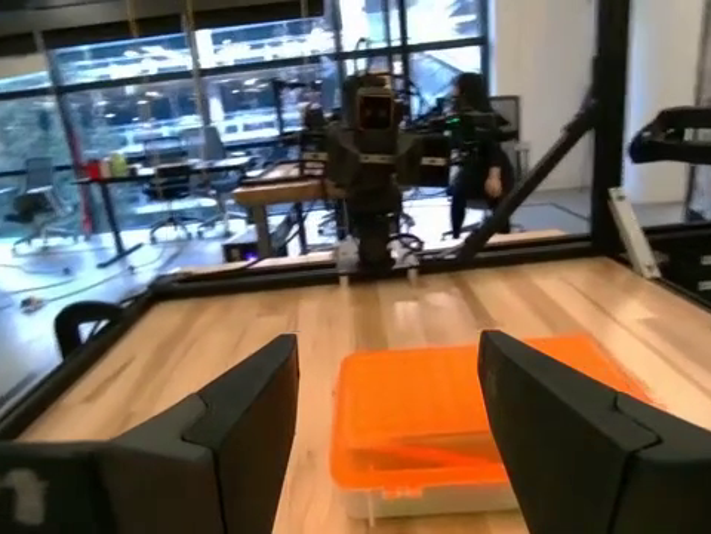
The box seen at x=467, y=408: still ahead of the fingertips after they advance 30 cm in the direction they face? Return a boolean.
false

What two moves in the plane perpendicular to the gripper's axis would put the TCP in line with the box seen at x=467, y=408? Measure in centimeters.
right 6.6 cm / down 13.5 cm

